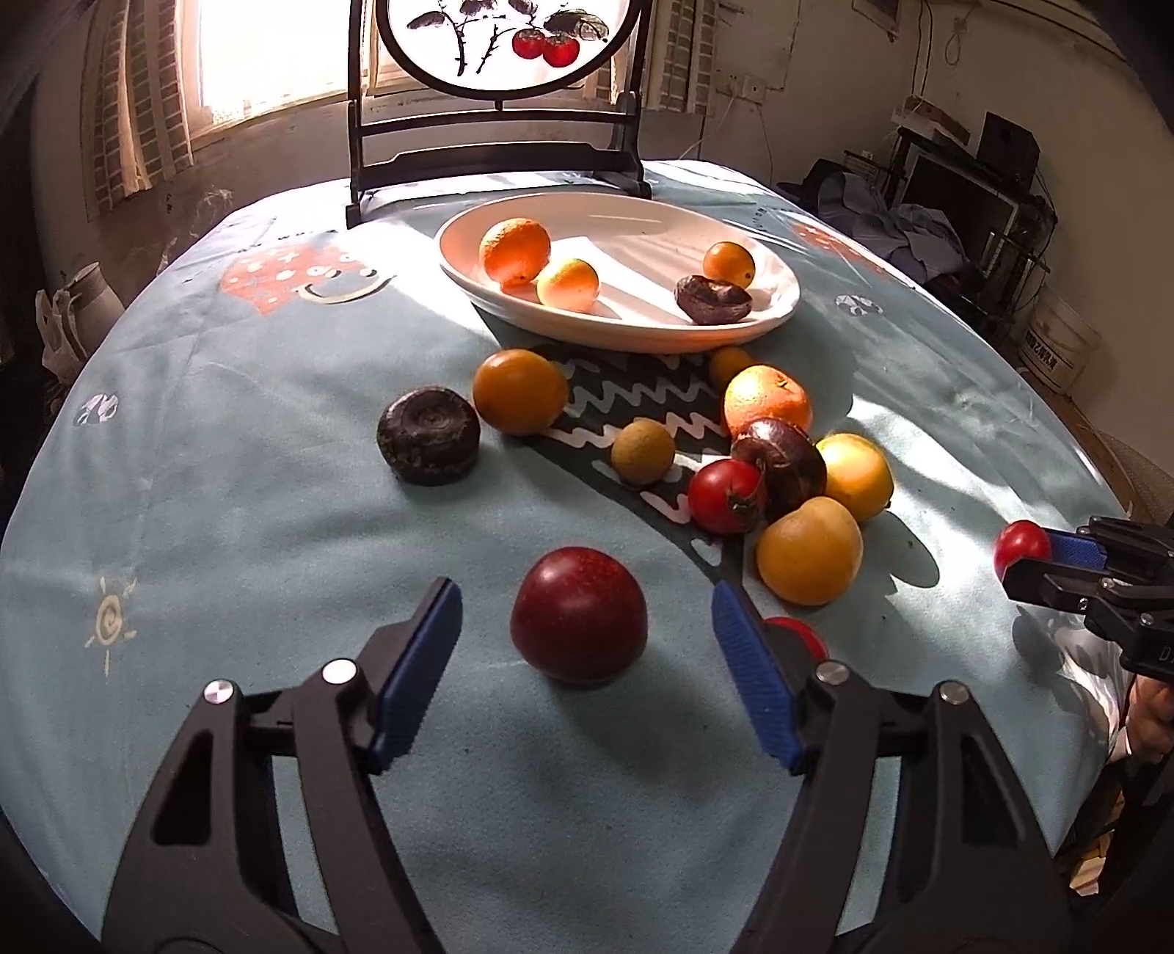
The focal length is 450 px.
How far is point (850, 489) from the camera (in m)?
0.161
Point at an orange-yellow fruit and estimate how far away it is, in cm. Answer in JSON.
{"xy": [515, 249], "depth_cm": 24.9}
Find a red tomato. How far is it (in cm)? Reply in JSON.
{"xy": [727, 492], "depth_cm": 15.4}
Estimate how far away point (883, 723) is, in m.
0.061
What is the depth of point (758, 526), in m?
0.175
